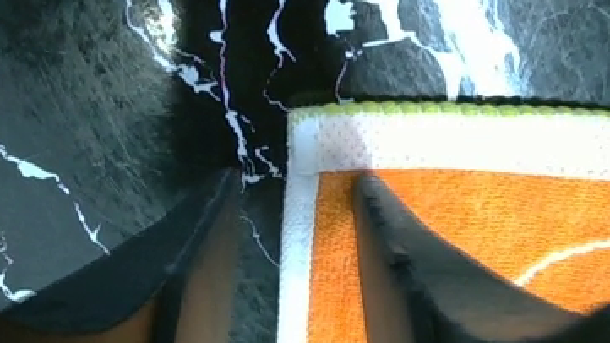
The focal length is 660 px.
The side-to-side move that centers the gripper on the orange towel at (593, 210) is 69 mm right.
